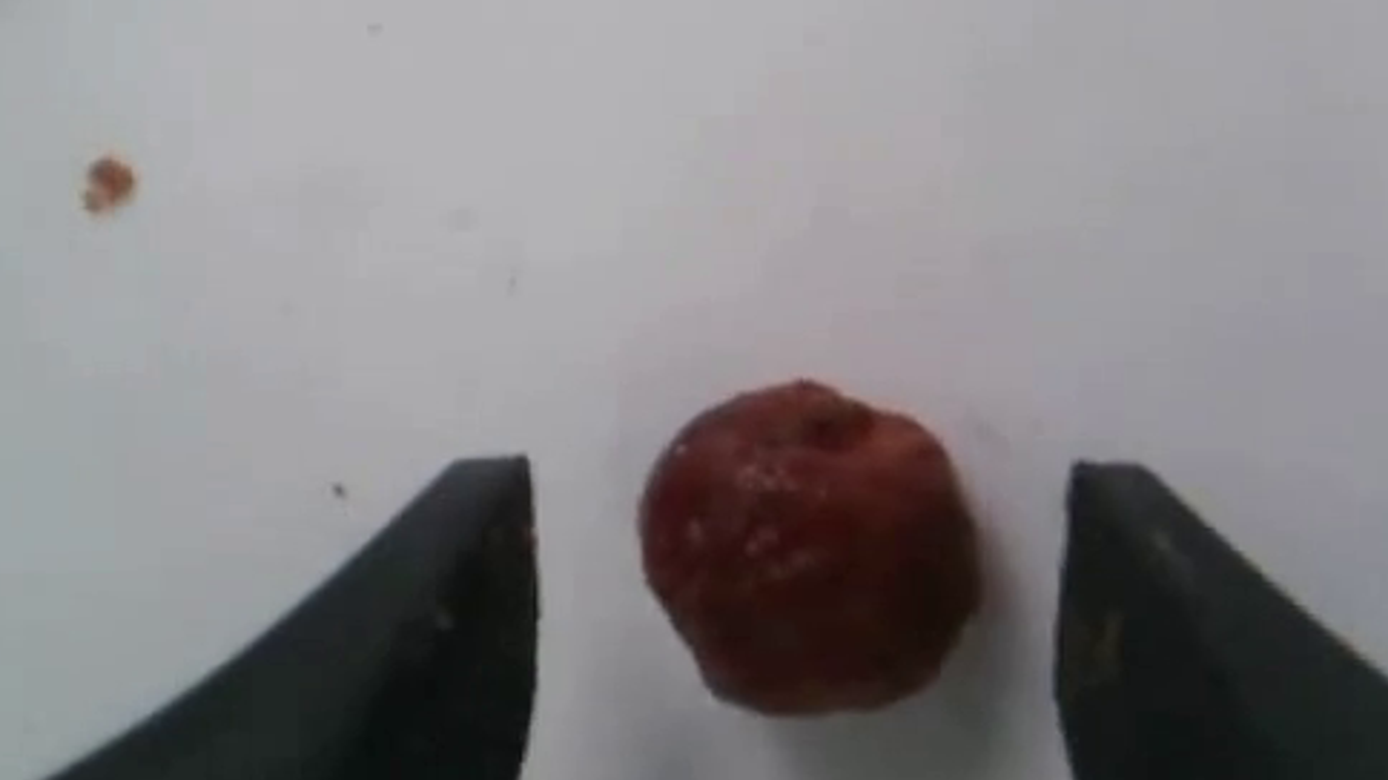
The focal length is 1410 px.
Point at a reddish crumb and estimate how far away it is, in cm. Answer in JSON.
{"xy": [813, 552], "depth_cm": 11.4}
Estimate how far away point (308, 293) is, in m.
0.147
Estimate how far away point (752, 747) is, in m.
0.140
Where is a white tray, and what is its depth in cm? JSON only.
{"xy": [1125, 10], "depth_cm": 12.1}
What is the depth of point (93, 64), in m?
0.151
